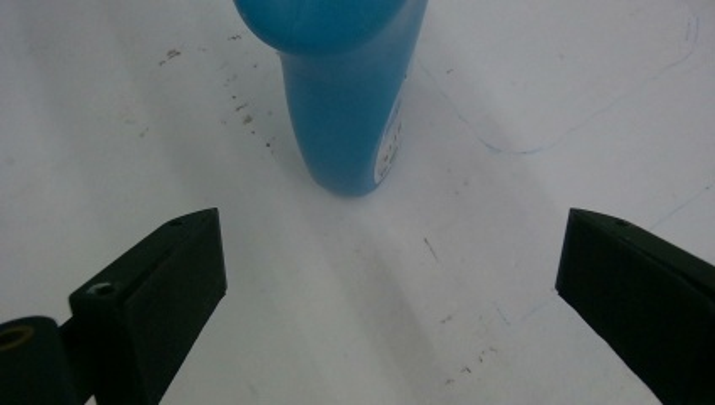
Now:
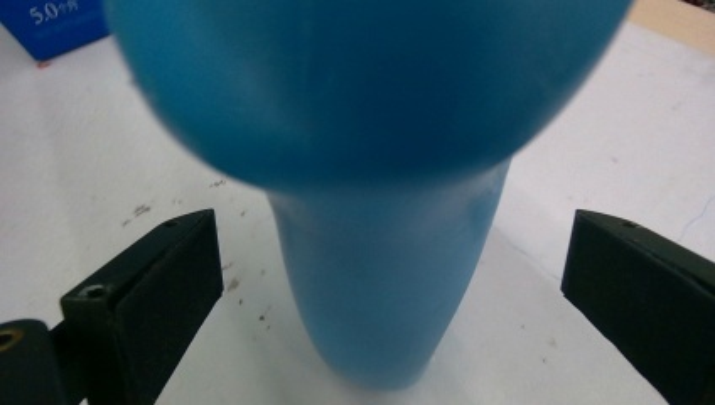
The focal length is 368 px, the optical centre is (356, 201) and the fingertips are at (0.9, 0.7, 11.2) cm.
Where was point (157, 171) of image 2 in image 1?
[185, 19]
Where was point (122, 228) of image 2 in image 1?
[159, 66]
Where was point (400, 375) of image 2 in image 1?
[360, 188]
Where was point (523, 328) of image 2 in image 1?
[448, 171]
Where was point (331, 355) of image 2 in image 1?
[319, 176]
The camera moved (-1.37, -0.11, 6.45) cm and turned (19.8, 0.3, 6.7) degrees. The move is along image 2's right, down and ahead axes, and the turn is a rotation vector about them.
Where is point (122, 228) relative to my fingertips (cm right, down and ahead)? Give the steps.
Match in image 1: (159, 66)
Lens distortion: small
Corrected for the turn = (159, 66) rotated by (-19.8, -0.3, -6.7) degrees = (160, 221)
Parallax in x = 160 - 122 = 38 px
Pixels from centre = 160 - 356 = -196 px
Depth = (focal length * move right - pixels from centre * move ahead) / parallax = (368 * (-1.37) - (-196) * 6.45) / 38 = (-504.16 - (-1264.2)) / 38 = 760.04 / 38 = 20.0 cm
Right of the camera: about -12.9 cm
Down from the camera: about 1.5 cm
Offset = (right, down, depth) - fingertips = (-12.9, 1.5, 20.0) - (0.9, 0.7, 11.2) = (-13.8, 0.8, 8.8) cm
Between the fingers? no
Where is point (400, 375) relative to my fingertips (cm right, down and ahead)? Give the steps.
Match in image 1: (360, 188)
Lens distortion: small
Corrected for the turn = (360, 188) rotated by (-19.8, -0.3, -6.7) degrees = (364, 318)
Parallax in y = 318 - 375 = -57 px
Pixels from centre = 318 - 201 = 117 px
Depth = (focal length * move down - pixels from centre * move ahead) / parallax = (368 * (-0.11) - 117 * 6.45) / (-57) = (-40.48 - 754.65) / (-57) = -795.13 / (-57) = 13.9 cm
Right of the camera = (x - centre x) * depth / focal length = (400 - 356) * 13.9 / 368 = 1.7 cm
Down from the camera = (y - centre y) * depth / focal length = (375 - 201) * 13.9 / 368 = 6.6 cm
Offset = (right, down, depth) - fingertips = (1.7, 6.6, 13.9) - (0.9, 0.7, 11.2) = (0.8, 5.9, 2.7) cm
Between the fingers? no
